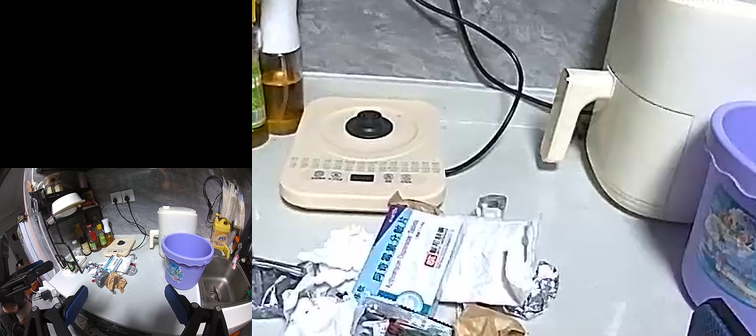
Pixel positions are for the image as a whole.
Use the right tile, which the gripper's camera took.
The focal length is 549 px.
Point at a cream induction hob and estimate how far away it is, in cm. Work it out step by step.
Position in the image: (366, 167)
Opposite edges: (288, 154), (441, 154)
Size in the image = 441 − 288 = 153 px
Physical size ≈ 16.9 cm
Depth = focal length × physical size ÷ size in the image = 549 × 16.9 ÷ 153 = 60.6 cm
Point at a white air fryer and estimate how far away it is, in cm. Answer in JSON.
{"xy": [698, 91], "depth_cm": 49.3}
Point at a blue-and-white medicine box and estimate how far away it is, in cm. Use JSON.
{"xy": [406, 265], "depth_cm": 42.6}
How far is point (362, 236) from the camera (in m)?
0.498
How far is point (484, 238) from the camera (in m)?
0.452
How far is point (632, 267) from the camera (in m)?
0.509
